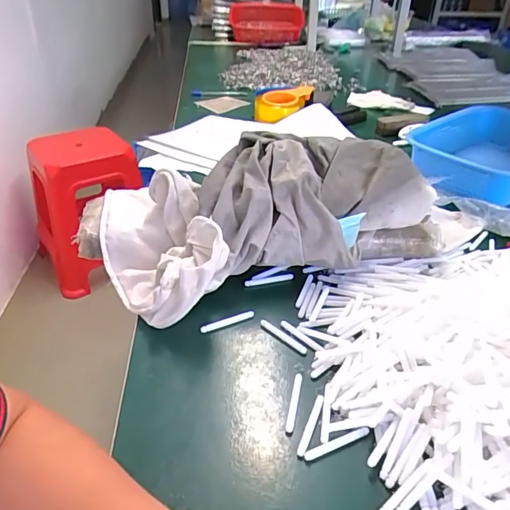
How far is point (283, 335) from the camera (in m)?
0.455
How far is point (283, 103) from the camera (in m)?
0.994
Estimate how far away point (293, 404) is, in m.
0.393
